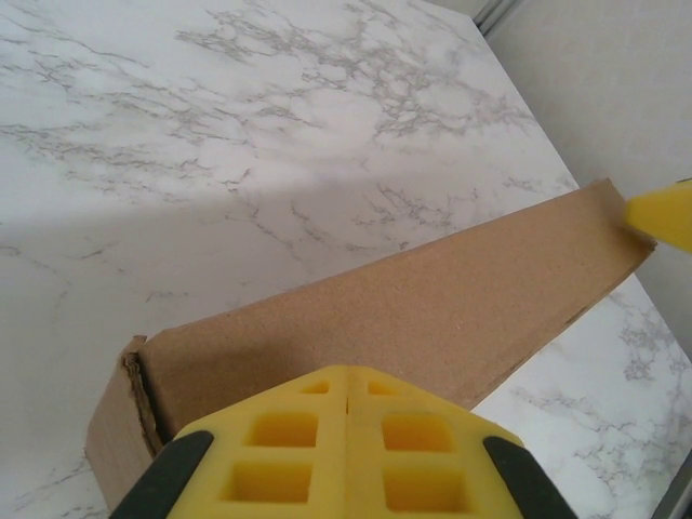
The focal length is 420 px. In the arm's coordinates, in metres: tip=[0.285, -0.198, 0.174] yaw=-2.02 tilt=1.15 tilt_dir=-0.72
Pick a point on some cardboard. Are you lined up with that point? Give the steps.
Cardboard: at (448, 314)
Spot straight below the gripper: (184, 461)
Gap right in the image ≈ 0.058 m
Gap up in the image ≈ 0.043 m
Image right, in the arm's axes = (cos(yaw), sin(yaw)) = (cos(-2.02), sin(-2.02)) = (-0.434, -0.901)
Image up, in the arm's axes = (-sin(yaw), cos(yaw)) = (0.901, -0.434)
Move = gap right × image right + gap up × image up = 0.058 × (-0.434, -0.901) + 0.043 × (0.901, -0.434) = (0.014, -0.071) m
Target = tip + move = (0.285, -0.198) + (0.014, -0.071) = (0.299, -0.269) m
Distance to move = √(0.014² + (-0.071)²) = 0.072 m
Lined up (within 0.02 m)? 0.072 ≥ 0.02, so no
